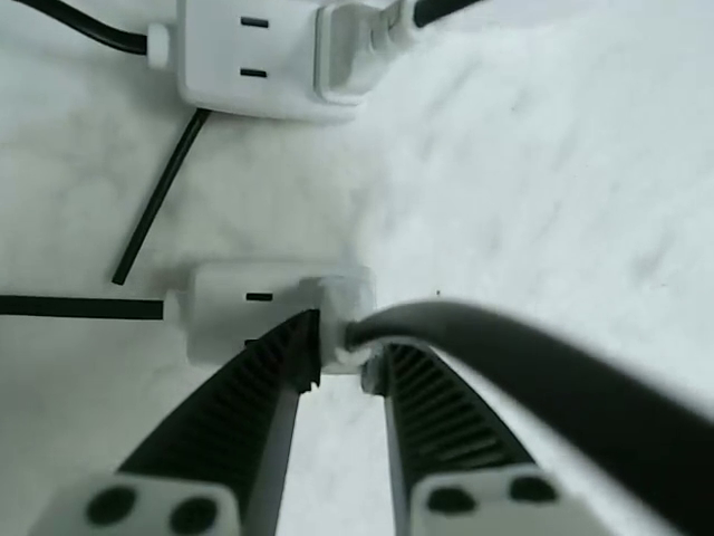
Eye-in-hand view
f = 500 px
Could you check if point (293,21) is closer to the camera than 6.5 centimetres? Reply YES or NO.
NO
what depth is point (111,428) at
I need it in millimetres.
141 millimetres
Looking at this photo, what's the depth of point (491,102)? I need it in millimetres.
155 millimetres
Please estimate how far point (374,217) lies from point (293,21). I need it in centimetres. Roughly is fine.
6 centimetres
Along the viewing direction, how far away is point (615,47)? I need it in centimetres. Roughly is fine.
16 centimetres
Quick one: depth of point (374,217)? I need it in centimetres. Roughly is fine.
15 centimetres
